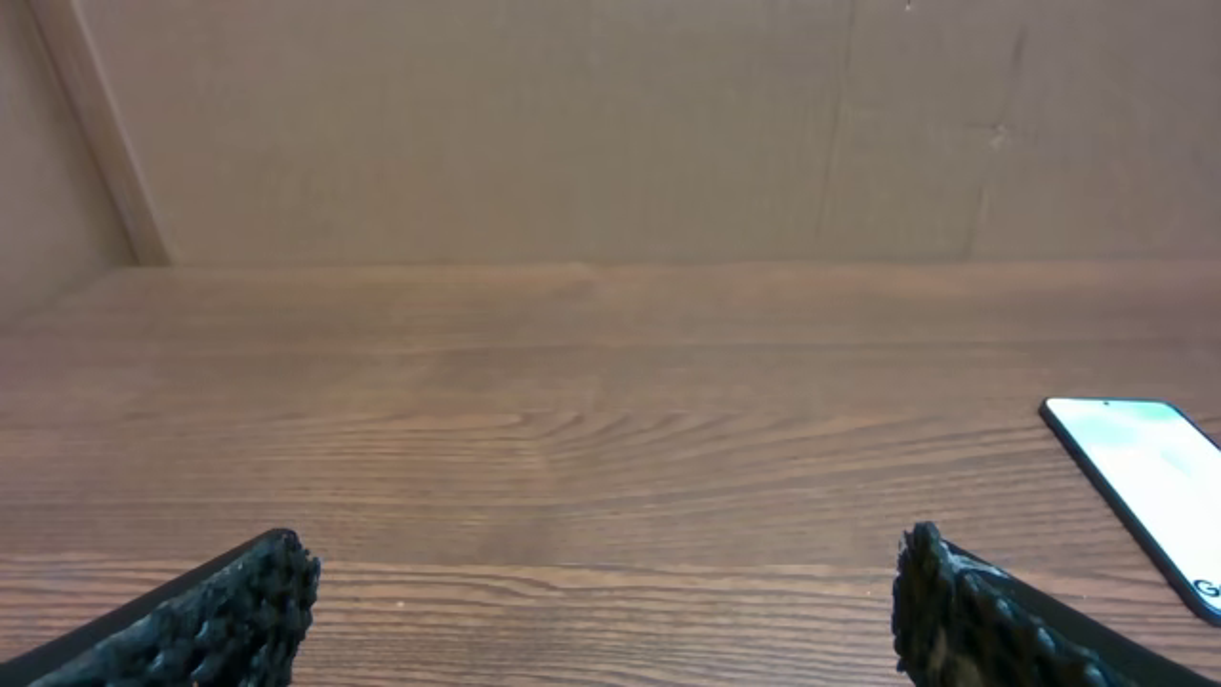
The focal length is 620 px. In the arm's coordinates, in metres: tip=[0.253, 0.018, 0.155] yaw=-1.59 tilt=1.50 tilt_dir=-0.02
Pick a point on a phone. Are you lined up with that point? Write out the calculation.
Phone: pixel (1147, 457)
Going straight down, the gripper lands: below the image
Gap right in the image ~ 0.295 m
Gap up in the image ~ 0.201 m
Image right, in the arm's axes = (cos(yaw), sin(yaw)) = (cos(-1.59), sin(-1.59)) = (-0.019, -1.000)
Image up, in the arm's axes = (-sin(yaw), cos(yaw)) = (1.000, -0.019)
Move = gap right * image right + gap up * image up = 0.295 * (-0.019, -1.000) + 0.201 * (1.000, -0.019) = (0.195, -0.299) m
New position = tip + move = (0.253, 0.018) + (0.195, -0.299) = (0.448, -0.281) m
Length of the move = sqrt(0.195**2 + (-0.299)**2) = 0.357 m
Lined up (within 0.02 m)? 0.357 >= 0.02, so no
